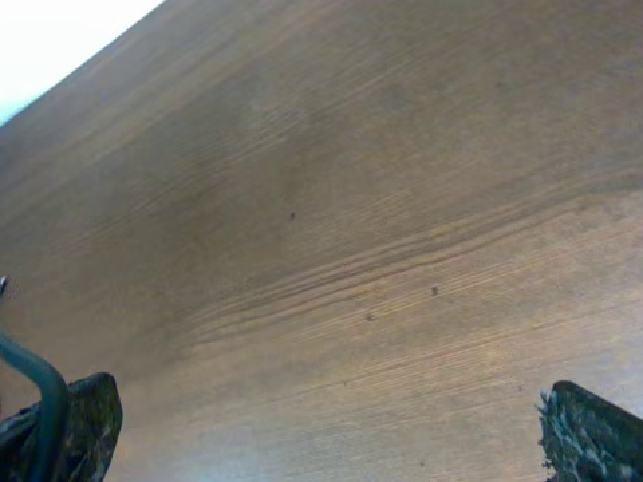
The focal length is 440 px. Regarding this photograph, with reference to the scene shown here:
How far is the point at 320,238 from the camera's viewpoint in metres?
0.41

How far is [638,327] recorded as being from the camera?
0.948 ft

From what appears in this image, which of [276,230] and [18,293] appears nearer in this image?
[276,230]

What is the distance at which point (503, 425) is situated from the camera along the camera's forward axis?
321 mm

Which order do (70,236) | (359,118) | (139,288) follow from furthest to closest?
(70,236)
(139,288)
(359,118)

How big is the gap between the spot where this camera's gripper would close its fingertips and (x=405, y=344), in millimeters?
279

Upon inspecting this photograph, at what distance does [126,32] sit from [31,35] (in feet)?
0.35

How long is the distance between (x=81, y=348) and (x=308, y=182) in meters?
0.35

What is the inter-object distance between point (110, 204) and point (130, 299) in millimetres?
123

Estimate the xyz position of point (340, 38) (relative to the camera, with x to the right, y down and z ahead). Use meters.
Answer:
(0.020, -0.198, 0.423)

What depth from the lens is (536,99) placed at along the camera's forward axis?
1.101ft

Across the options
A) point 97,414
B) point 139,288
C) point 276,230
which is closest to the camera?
point 97,414

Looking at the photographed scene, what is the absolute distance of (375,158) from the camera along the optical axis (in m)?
0.39

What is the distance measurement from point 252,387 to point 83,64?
19.34 inches

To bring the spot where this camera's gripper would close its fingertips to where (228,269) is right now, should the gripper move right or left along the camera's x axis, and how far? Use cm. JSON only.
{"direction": "left", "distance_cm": 9.9}

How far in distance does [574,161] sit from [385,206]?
0.15 meters

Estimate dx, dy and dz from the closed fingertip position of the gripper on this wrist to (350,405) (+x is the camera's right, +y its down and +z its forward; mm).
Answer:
(21, 107, 281)

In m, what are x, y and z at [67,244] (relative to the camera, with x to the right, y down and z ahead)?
(-0.325, 0.004, 0.569)

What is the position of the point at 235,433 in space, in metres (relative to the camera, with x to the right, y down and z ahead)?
(-0.083, 0.187, 0.425)

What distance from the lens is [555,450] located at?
8.8 cm

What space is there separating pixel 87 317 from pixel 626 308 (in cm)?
55.4

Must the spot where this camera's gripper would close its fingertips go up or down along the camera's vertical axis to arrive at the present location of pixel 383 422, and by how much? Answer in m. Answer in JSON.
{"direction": "down", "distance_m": 0.117}

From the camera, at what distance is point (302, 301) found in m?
0.41

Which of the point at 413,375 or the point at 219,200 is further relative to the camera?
the point at 219,200

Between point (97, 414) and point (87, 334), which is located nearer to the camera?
point (97, 414)

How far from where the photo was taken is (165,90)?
1.717 ft

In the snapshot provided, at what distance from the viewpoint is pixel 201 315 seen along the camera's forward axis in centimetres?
45.9
